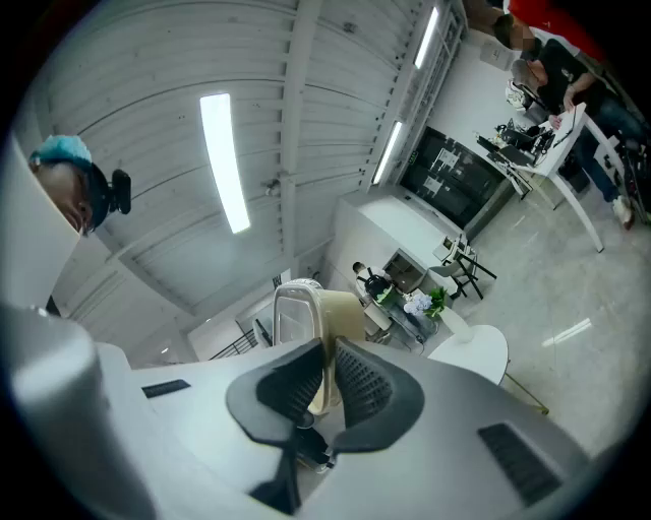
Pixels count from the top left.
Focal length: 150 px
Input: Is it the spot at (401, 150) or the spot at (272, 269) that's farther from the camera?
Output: the spot at (401, 150)
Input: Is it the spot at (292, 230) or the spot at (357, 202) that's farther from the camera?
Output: the spot at (357, 202)
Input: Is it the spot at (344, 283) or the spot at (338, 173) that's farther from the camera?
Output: the spot at (344, 283)
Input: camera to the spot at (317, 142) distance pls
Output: ~2.07m
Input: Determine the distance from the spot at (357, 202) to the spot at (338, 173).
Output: ~0.85m
